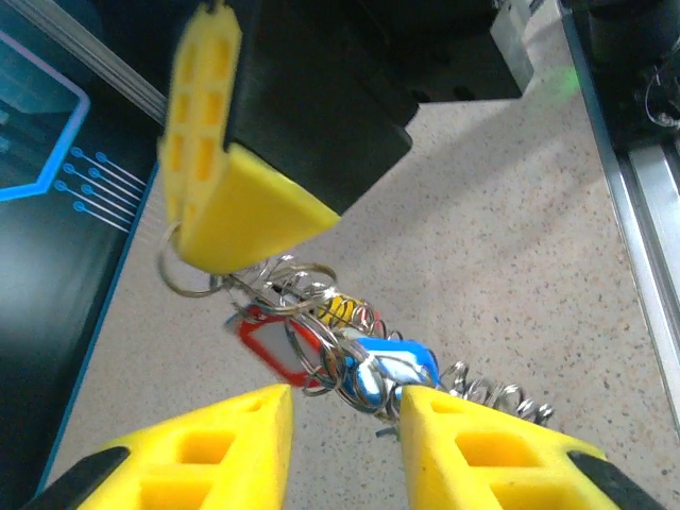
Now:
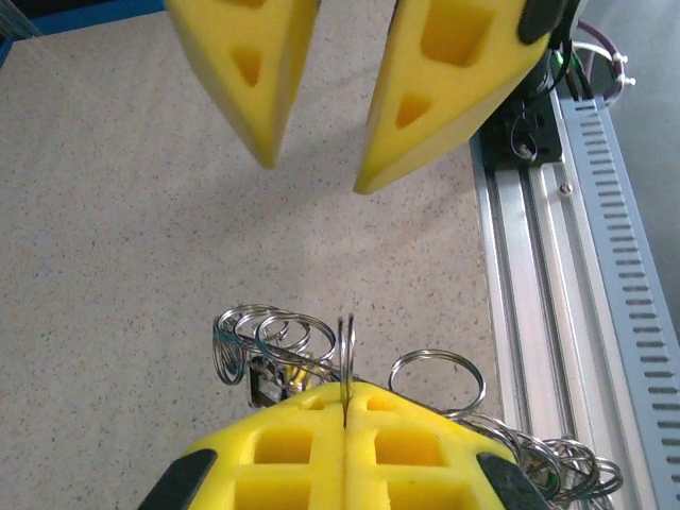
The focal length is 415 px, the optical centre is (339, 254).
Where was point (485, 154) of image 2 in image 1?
[612, 136]
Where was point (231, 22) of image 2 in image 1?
moved
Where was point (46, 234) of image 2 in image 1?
[197, 280]
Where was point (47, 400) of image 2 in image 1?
hidden
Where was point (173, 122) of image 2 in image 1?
hidden
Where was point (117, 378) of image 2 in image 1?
hidden
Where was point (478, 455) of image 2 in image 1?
on the gripper
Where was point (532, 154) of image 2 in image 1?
[676, 121]
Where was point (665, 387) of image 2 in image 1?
out of view
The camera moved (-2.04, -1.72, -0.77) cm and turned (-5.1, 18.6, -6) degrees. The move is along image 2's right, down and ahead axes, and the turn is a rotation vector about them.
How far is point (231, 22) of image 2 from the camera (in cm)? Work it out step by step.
Match in image 1: it moved, so can't triangulate
Depth by eye ≈ 6.7 cm
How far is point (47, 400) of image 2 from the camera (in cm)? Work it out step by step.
Match in image 1: hidden, so can't triangulate
Depth by eye ≈ 39.8 cm
